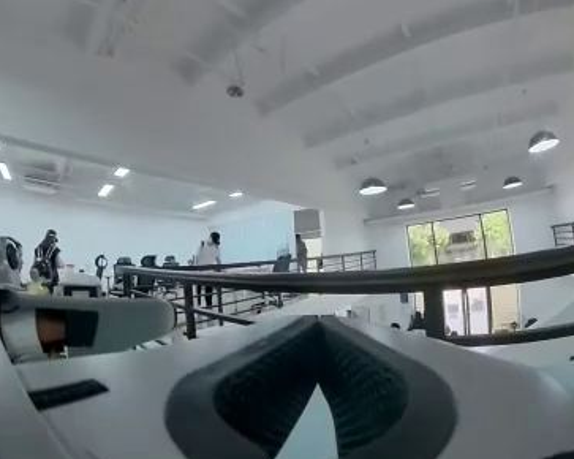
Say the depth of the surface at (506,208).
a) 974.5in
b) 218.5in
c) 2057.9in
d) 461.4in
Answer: b
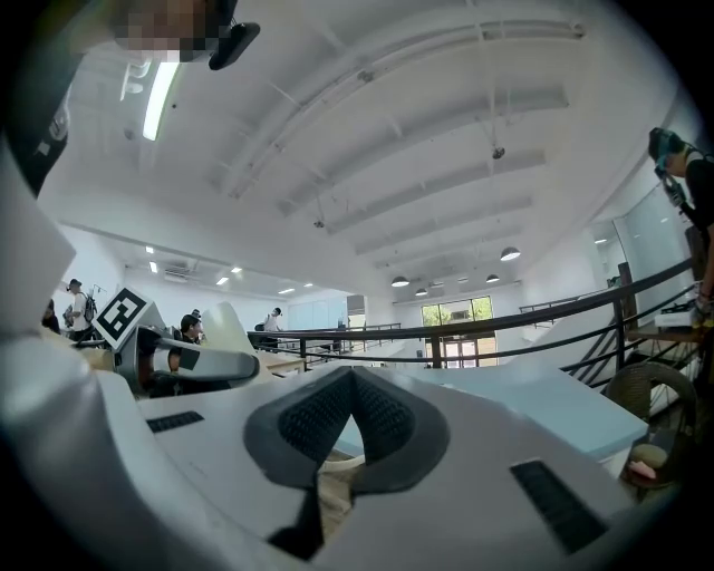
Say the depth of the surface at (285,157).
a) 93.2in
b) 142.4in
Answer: a
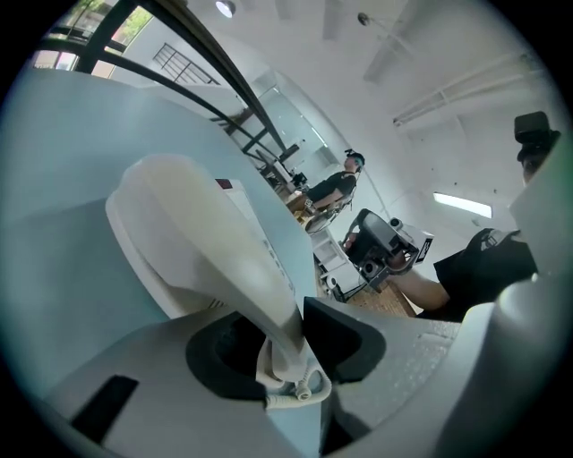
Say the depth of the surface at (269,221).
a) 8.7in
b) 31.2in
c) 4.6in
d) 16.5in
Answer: d
